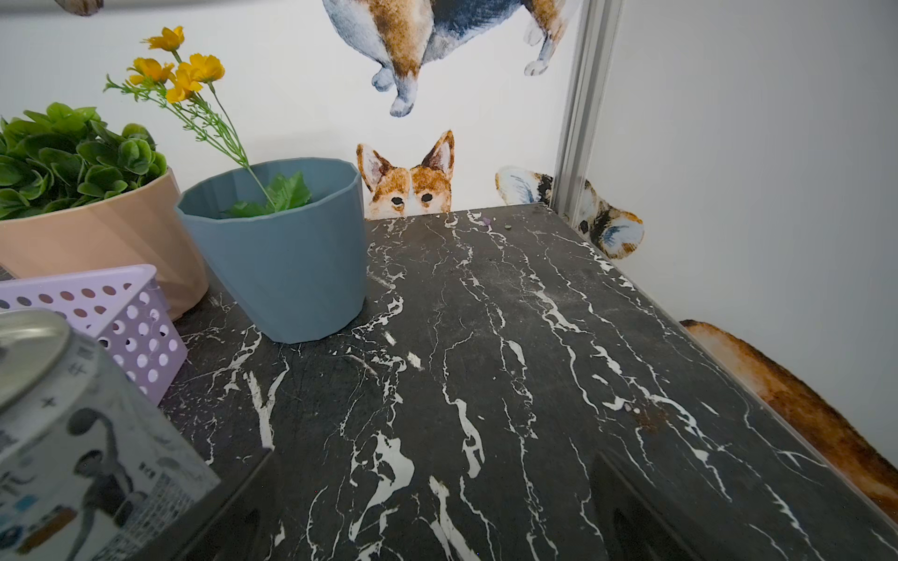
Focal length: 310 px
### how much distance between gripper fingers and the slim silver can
Approximately 96 mm

